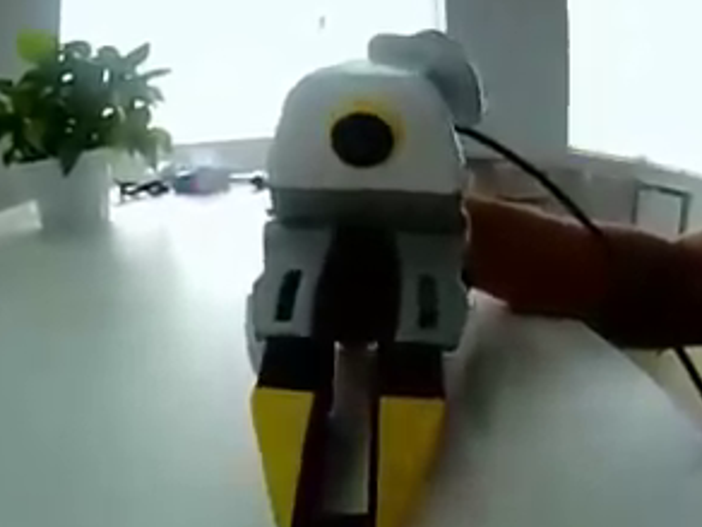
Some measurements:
From the potted plant at 78,121, how far is the point at 316,439 in inches? Just the number.
Answer:
28.8
From the point at 258,131, how far is the point at 34,181 in inches? Just the number.
Answer:
62.3
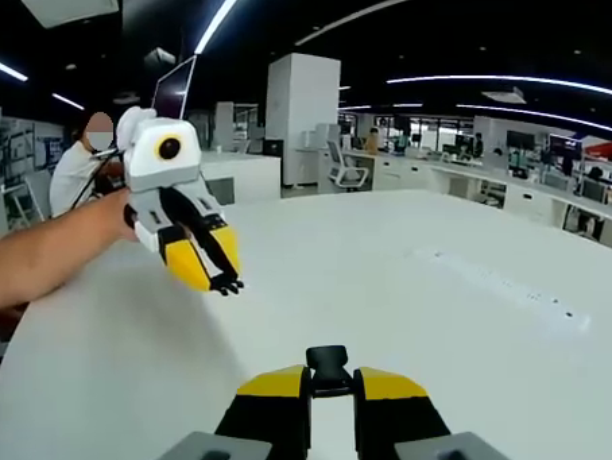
From the long flush strip at 503,289, how far is the prongs at 227,285 in inches? Just the number.
Answer:
13.2
From the point at 233,242, how far is the point at 200,285 in inches? Just the number.
Answer:
2.0
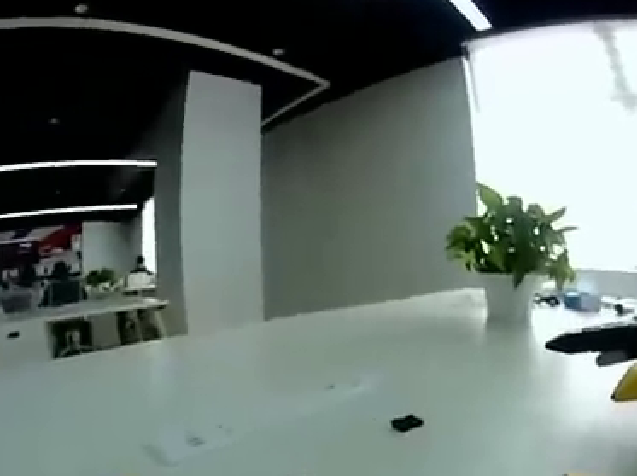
From the potted plant at 511,243, how far is the point at 397,181 in inches? Just the number.
Answer:
81.7
From the point at 216,224, how far is the point at 303,253 in inches? Just the number.
Answer:
42.9
